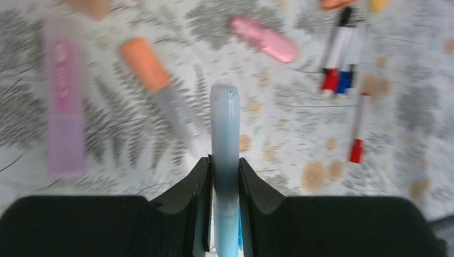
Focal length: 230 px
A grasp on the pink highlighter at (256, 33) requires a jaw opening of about 2.5 cm.
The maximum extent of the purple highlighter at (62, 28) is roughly 12.3 cm.
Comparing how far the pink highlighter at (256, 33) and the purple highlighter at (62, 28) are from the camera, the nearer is the purple highlighter.
